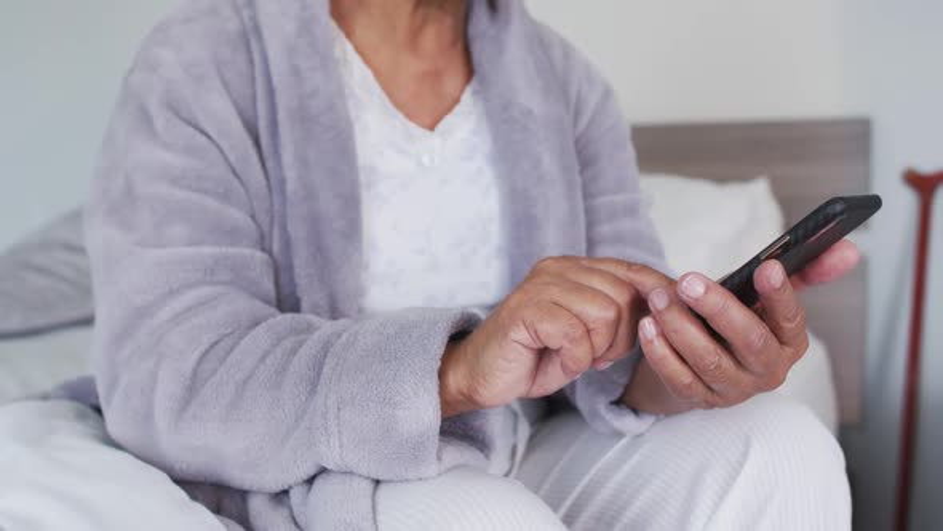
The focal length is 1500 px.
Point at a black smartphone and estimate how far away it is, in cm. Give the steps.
Location: (804, 240)
Endpoints: (731, 290), (879, 195)
Apparent span = √((879 − 731)² + (290 − 195)²) = 176 px
Actual span ≈ 10.2 cm
Distance = focal length × actual span ÷ apparent span = 1500 × 10.2 ÷ 176 = 86.9 cm
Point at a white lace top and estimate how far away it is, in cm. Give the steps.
Location: (424, 199)
Endpoints: (334, 26), (459, 304)
Apparent span = √((459 − 334)² + (304 − 26)²) = 305 px
Actual span ≈ 23.1 cm
Distance = focal length × actual span ÷ apparent span = 1500 × 23.1 ÷ 305 = 113.6 cm
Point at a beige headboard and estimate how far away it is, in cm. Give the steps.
Location: (796, 189)
Endpoints: (736, 125), (860, 413)
Apparent span = √((860 − 736)² + (413 − 125)²) = 314 px
Actual span ≈ 35.3 cm
Distance = focal length × actual span ÷ apparent span = 1500 × 35.3 ÷ 314 = 168.6 cm
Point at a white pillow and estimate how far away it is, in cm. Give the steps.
Location: (724, 248)
Endpoints: (664, 175), (836, 431)
Apparent span = √((836 − 664)² + (431 − 175)²) = 308 px
Actual span ≈ 32.0 cm
Distance = focal length × actual span ÷ apparent span = 1500 × 32.0 ÷ 308 = 155.8 cm
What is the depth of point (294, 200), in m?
1.053
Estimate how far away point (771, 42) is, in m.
1.671
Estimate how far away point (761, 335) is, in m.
0.915
